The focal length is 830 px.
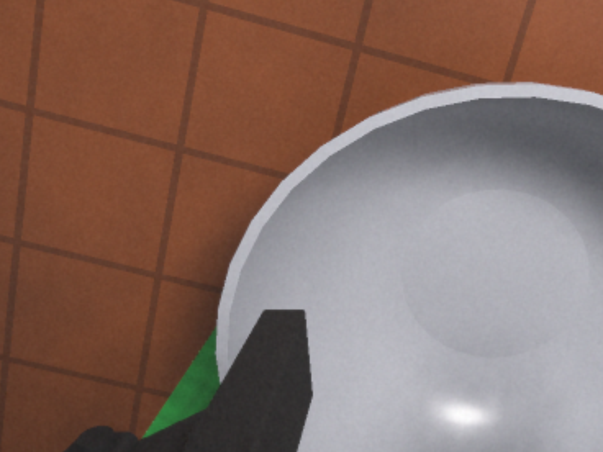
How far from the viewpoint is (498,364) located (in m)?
0.27

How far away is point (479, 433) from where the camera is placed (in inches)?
10.72

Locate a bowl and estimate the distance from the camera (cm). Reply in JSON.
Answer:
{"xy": [510, 329], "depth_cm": 26.8}

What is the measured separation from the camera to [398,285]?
268 mm

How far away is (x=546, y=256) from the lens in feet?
0.84

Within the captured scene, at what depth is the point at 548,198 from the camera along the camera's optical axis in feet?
0.81

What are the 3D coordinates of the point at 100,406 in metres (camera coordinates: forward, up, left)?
(0.310, -0.063, 0.068)

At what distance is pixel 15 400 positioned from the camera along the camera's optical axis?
0.31 meters

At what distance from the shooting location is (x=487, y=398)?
0.28m

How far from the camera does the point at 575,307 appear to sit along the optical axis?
261mm
